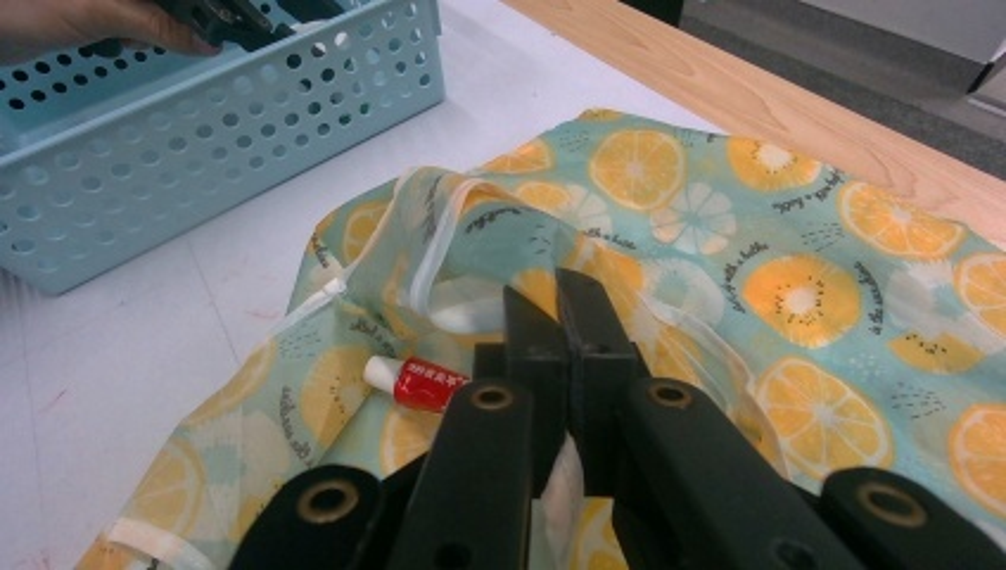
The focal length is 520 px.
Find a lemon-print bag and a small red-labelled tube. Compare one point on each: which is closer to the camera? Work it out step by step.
Lemon-print bag: pixel (807, 298), depth ≈ 23.4 cm
Small red-labelled tube: pixel (416, 381), depth ≈ 21.1 cm
Compare the depths: 21.1 < 23.4
Answer: small red-labelled tube
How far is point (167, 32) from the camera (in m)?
0.281
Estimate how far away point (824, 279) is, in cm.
23.6
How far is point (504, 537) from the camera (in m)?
0.049
